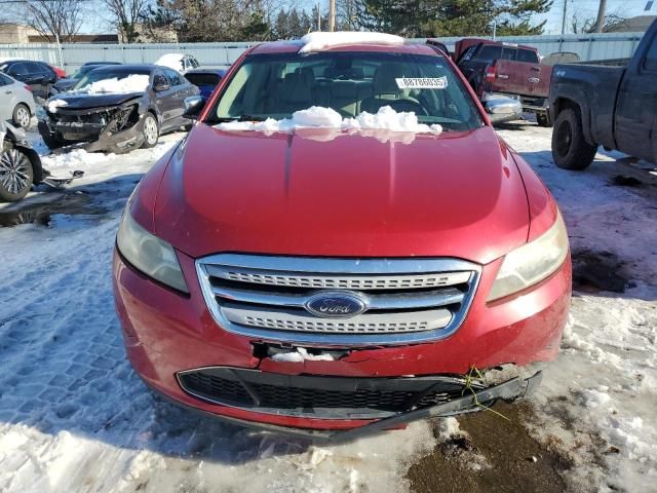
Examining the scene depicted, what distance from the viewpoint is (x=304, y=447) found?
2.37m

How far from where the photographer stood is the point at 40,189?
23.8 feet

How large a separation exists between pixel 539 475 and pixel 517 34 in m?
37.4

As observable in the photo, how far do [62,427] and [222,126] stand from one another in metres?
1.74

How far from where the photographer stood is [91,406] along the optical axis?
8.45 ft

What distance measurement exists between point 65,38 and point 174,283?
171 feet

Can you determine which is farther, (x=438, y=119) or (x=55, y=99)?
(x=55, y=99)

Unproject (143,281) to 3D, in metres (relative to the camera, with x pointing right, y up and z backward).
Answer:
(-0.71, -0.14, -2.12)

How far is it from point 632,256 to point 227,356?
3.98m

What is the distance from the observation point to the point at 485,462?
230 centimetres

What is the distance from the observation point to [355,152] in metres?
2.60

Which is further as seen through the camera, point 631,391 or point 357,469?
point 631,391

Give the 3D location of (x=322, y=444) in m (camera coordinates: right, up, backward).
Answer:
(-0.02, -0.81, -2.25)

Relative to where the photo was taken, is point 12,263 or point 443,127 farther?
point 12,263

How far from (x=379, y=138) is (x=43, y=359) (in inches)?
84.6

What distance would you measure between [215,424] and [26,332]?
1.52 meters

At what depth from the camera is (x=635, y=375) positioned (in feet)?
9.40

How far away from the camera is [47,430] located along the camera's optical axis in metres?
2.41

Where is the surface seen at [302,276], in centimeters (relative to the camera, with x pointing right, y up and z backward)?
(-9, -10, -190)

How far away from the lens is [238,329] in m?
1.95

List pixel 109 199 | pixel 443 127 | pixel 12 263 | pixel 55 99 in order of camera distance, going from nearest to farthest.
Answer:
pixel 443 127 < pixel 12 263 < pixel 109 199 < pixel 55 99

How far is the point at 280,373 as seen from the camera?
6.37 feet

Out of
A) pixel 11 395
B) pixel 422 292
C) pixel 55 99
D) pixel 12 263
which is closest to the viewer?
pixel 422 292
